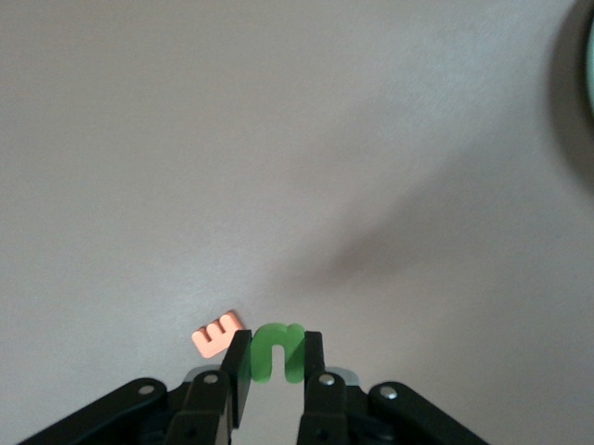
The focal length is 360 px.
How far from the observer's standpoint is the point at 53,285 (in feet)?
0.85

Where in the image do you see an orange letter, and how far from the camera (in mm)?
(217, 335), 244 mm

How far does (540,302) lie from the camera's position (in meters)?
0.24

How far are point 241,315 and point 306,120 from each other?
141 mm

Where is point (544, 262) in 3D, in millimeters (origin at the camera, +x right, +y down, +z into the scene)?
(162, 24, 236)

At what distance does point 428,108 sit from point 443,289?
121 mm

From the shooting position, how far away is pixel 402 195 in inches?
9.46

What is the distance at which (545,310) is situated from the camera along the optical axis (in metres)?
0.24

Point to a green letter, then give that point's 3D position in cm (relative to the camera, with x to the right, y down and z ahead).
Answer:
(264,350), at (-1.5, 5.2, 15.0)

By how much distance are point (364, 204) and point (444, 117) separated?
0.256ft

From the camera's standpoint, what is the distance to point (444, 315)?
0.24 metres

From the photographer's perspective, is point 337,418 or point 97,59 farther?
point 97,59

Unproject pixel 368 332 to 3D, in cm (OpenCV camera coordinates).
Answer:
(4.6, 7.2, 24.4)

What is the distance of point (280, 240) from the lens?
24.6 cm

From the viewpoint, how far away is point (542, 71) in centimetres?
23.2

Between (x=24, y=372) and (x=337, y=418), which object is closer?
(x=337, y=418)

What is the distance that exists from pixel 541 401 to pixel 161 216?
287 millimetres

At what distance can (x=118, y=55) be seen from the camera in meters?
0.25
